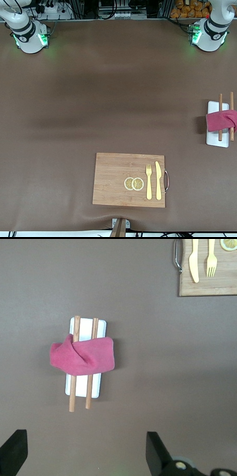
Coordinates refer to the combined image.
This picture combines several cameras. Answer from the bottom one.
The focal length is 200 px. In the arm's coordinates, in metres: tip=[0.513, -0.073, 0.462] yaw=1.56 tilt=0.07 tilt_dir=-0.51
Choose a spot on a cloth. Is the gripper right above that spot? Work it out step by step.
Cloth: pixel (83, 356)
Where the gripper would land: (100, 371)
Offset right in the image ≈ -0.037 m
Offset up in the image ≈ 0.039 m
Image right, in the arm's axes = (cos(yaw), sin(yaw)) = (cos(1.56), sin(1.56)) = (0.011, 1.000)
Image up, in the arm's axes = (-sin(yaw), cos(yaw)) = (-1.000, 0.011)
Move = offset right · image right + offset up · image up = -0.037 · (0.011, 1.000) + 0.039 · (-1.000, 0.011) = (-0.039, -0.037) m
New position = tip + move = (0.513, -0.073) + (-0.039, -0.037) = (0.474, -0.110) m
Distance to move = √((-0.039)² + (-0.037)²) = 0.054 m
Lined up (within 0.02 m)? 0.054 ≥ 0.02, so no
